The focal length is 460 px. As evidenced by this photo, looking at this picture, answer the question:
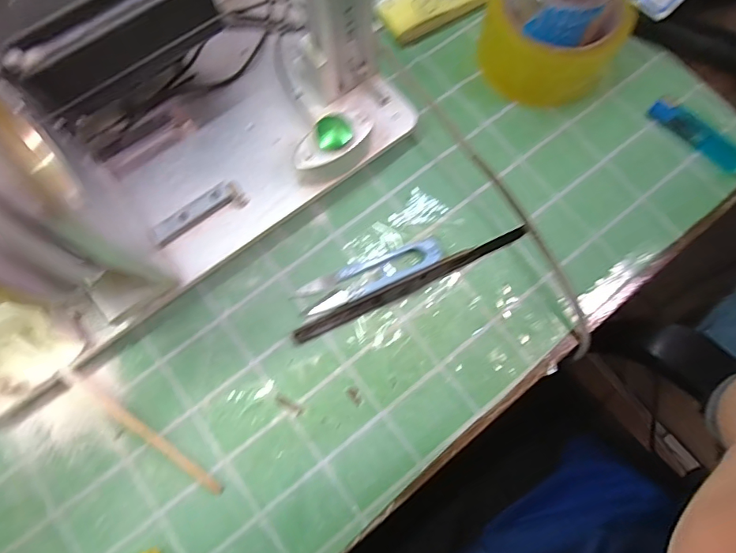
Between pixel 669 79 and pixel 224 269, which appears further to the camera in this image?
pixel 669 79

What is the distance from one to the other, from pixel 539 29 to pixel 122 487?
0.40 meters

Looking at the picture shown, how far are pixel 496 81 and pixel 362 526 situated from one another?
32.9 cm

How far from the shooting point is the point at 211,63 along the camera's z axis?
0.34 meters

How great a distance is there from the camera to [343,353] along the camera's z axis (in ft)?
1.01

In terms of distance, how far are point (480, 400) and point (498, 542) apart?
0.10 m

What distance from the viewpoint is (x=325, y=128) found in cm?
29.3

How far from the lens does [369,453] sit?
29.1 cm

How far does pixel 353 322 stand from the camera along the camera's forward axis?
312mm

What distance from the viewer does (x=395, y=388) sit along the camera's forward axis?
302 millimetres

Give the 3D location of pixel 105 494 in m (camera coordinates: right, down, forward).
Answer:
(-0.161, 0.133, 0.284)

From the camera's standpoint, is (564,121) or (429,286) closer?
(429,286)

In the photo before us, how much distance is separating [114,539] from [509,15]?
1.397ft

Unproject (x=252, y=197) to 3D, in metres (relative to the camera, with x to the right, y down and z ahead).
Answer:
(-0.079, -0.054, 0.316)

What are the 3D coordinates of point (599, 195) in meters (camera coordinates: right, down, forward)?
(0.169, -0.059, 0.338)

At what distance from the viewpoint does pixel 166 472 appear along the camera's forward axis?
287mm

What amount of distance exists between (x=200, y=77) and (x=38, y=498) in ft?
0.98

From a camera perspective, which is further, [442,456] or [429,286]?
[429,286]

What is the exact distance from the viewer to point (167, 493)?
284mm

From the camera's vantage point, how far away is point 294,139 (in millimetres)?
323

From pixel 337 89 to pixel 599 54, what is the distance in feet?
0.60
